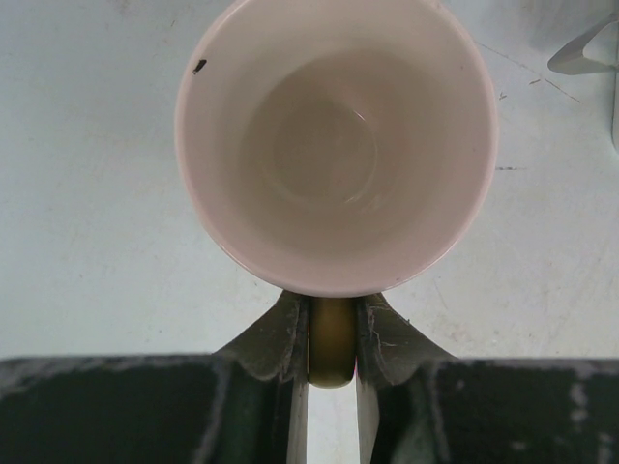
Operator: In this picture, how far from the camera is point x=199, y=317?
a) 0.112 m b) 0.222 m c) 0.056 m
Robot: b
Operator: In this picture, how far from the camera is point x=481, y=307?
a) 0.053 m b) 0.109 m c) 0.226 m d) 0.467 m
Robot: c
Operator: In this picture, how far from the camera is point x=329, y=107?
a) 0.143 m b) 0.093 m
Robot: a
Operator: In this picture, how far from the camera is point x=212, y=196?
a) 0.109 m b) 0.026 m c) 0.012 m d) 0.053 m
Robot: a
